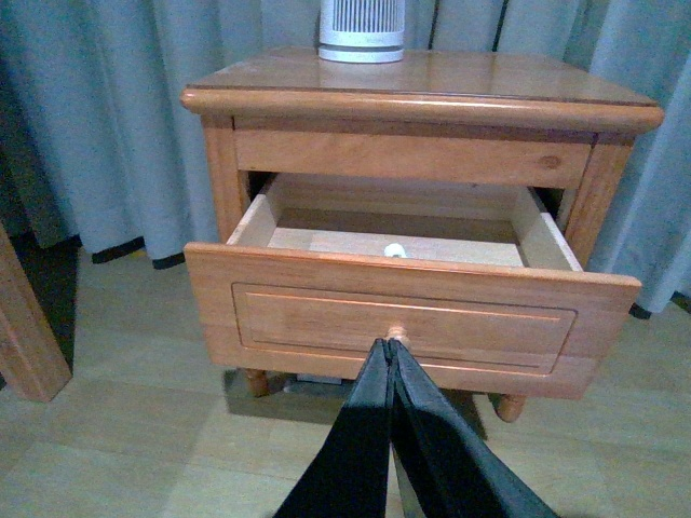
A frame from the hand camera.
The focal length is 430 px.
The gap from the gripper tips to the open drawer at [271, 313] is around 11.9 inches.
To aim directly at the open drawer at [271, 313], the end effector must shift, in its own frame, down.
